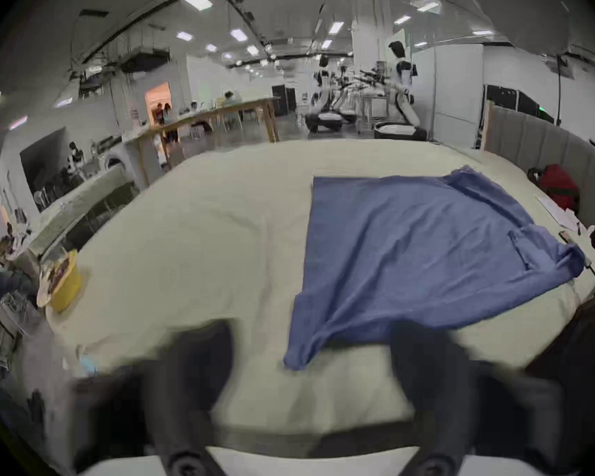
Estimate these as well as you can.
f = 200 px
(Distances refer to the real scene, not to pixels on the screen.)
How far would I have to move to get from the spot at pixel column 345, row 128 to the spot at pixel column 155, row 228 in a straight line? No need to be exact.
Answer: 406 cm
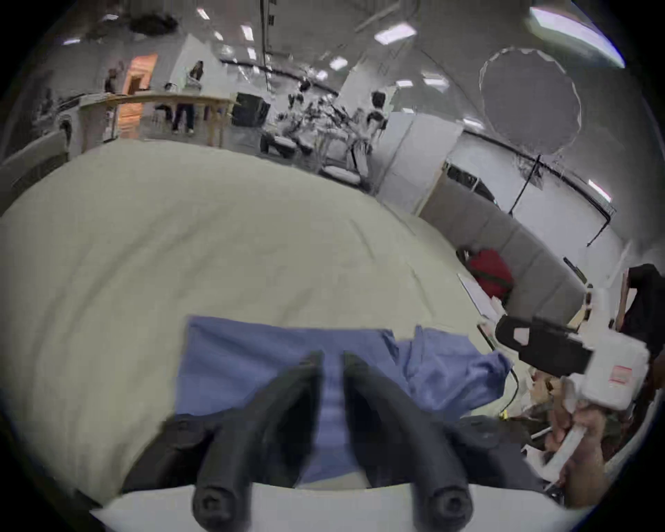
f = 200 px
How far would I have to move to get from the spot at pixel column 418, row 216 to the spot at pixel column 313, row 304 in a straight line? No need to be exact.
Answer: 124 cm
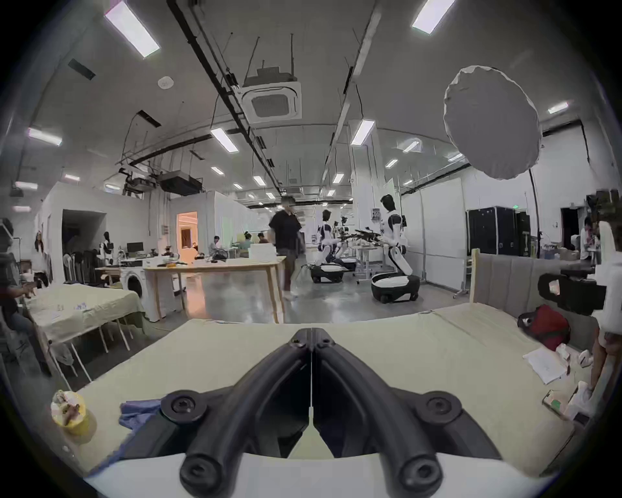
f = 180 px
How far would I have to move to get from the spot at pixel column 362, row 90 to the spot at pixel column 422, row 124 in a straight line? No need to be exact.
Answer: 295 cm
